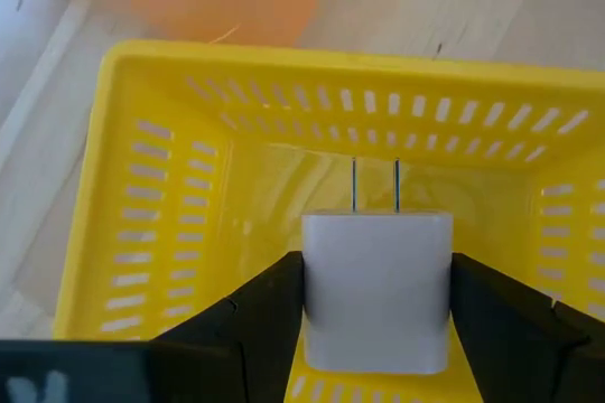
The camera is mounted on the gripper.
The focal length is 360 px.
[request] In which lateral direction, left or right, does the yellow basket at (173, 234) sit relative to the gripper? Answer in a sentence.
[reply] Pretty sure it's left.
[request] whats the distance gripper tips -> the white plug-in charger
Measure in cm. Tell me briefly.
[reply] Roughly 1.0 centimeters.
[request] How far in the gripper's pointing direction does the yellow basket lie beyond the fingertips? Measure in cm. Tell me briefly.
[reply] Approx. 2.3 centimeters.
